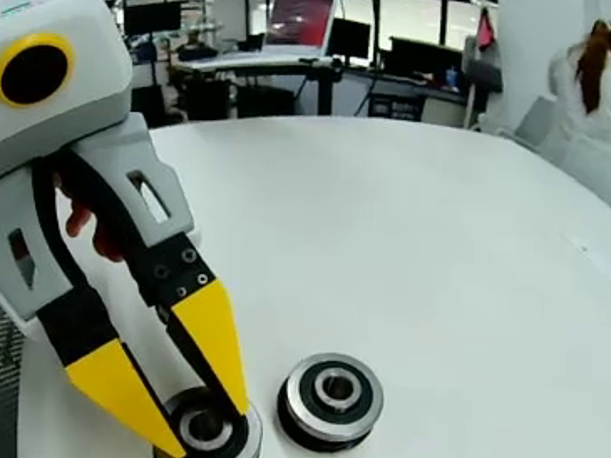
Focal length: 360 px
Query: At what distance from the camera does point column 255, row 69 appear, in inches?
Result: 24.5 in
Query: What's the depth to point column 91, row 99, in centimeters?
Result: 9.0 cm
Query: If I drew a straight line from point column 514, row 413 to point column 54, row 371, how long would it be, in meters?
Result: 0.250 m
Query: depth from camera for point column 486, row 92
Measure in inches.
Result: 81.0 in
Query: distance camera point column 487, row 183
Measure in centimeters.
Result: 47.5 cm
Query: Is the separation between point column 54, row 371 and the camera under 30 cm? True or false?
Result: true
